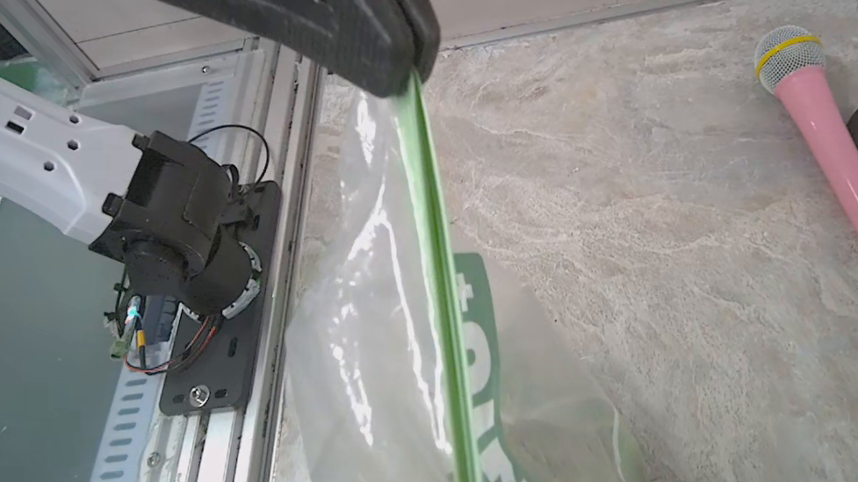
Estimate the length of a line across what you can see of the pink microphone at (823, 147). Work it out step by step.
Real span ≈ 16.6 cm
Endpoints: (776, 28), (855, 229)
Apparent span = √((855 - 776)² + (229 - 28)²) = 216 px
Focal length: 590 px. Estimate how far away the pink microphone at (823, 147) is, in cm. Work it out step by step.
Distance = focal length · real span / apparent span = 590 · 16.6 / 216 = 45.3 cm
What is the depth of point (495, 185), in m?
0.52
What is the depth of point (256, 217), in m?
0.54
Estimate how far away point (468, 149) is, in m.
0.55
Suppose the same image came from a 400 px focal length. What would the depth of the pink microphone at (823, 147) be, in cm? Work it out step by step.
Distance = focal length · real span / apparent span = 400 · 16.6 / 216 = 30.7 cm
